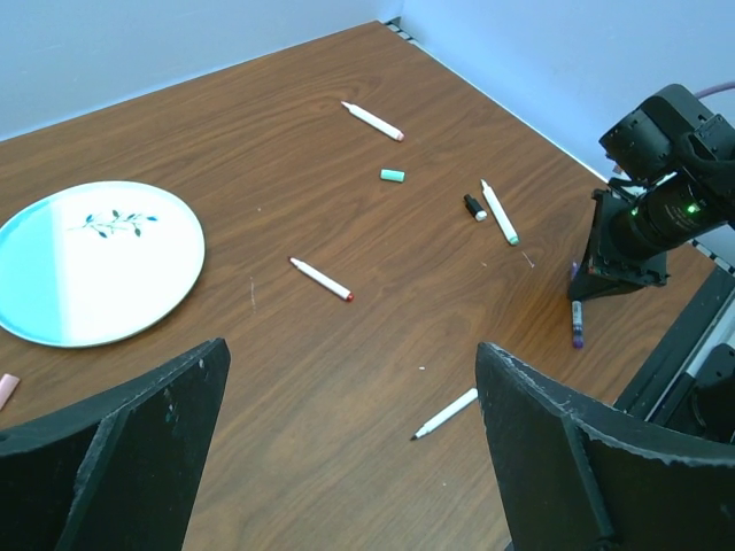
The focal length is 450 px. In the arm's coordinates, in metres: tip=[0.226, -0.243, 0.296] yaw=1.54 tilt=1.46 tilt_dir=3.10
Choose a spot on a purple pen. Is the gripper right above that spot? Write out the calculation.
Purple pen: at (578, 341)
Going straight down, the gripper lands at: (320, 499)
Offset right in the image ~ 0.278 m
Offset up in the image ~ 0.166 m
Image right, in the arm's axes = (cos(yaw), sin(yaw)) = (cos(1.54), sin(1.54)) = (0.031, 1.000)
Image up, in the arm's axes = (-sin(yaw), cos(yaw)) = (-1.000, 0.031)
Move = offset right * image right + offset up * image up = 0.278 * (0.031, 1.000) + 0.166 * (-1.000, 0.031) = (-0.157, 0.283) m
Goal = tip + move = (0.226, -0.243) + (-0.157, 0.283) = (0.069, 0.040) m
Distance to move = sqrt((-0.157)**2 + 0.283**2) = 0.324 m
Lined up (within 0.02 m)? 0.324 >= 0.02, so no
